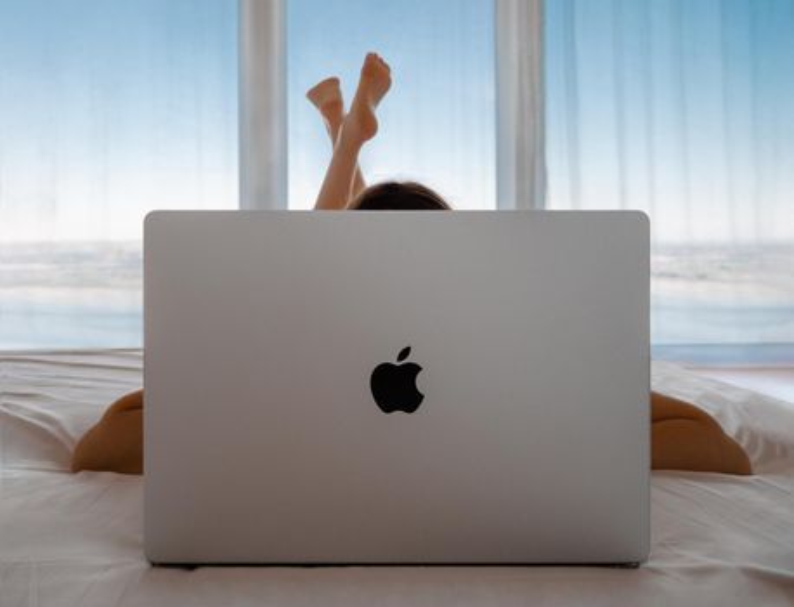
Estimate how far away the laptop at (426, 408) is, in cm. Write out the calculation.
Edge pixels: (143, 386), (649, 386)
Actual span ≈ 39.7 cm
Apparent span = 649 - 143 = 506 px
Focal length ≈ 750 px
Depth = focal length × actual span / apparent span = 750 × 39.7 / 506 = 58.8 cm
